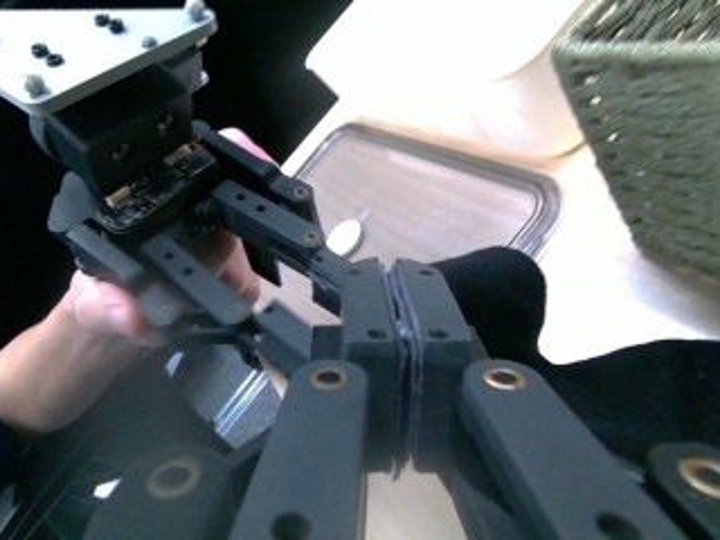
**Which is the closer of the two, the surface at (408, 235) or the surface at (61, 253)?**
The surface at (408, 235) is nearer the lens.

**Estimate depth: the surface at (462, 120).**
Estimated at 0.336 m.

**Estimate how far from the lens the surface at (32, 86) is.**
That's 0.126 m.

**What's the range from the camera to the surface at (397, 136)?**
I'd say 0.435 m.

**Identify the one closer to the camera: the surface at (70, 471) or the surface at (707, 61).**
The surface at (707, 61) is in front.

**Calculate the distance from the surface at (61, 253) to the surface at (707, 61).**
It comes to 1.339 m.

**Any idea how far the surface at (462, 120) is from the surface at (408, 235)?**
Best guess: 0.087 m.

